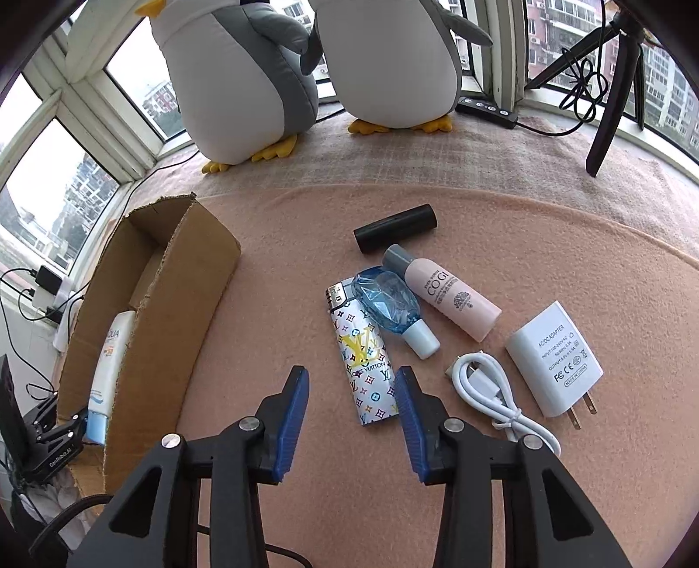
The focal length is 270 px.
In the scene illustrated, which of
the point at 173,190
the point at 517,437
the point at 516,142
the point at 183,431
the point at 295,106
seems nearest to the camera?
the point at 517,437

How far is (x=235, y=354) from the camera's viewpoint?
17.0 centimetres

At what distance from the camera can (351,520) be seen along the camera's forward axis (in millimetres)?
109

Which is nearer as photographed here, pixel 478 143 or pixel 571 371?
pixel 571 371

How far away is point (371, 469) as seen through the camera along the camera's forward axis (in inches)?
4.72

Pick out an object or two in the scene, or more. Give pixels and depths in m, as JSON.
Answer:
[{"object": "patterned lighter", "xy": [363, 363], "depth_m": 0.132}]

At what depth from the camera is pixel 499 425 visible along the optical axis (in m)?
0.099

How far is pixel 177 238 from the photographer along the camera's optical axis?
138 mm

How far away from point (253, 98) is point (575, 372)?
1.079 feet

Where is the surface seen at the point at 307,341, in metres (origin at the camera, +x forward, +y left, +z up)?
(0.159, 0.026, -0.023)

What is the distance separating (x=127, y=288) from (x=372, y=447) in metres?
0.298

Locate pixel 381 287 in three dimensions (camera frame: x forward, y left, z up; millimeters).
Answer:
(142, -16, 8)

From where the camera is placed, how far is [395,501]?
10.9cm

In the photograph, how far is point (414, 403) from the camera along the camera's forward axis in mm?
85

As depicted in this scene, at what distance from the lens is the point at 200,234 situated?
0.156 metres

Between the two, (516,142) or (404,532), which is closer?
(404,532)

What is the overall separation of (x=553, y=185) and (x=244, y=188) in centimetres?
29.2

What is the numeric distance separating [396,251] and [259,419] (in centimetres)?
11.3
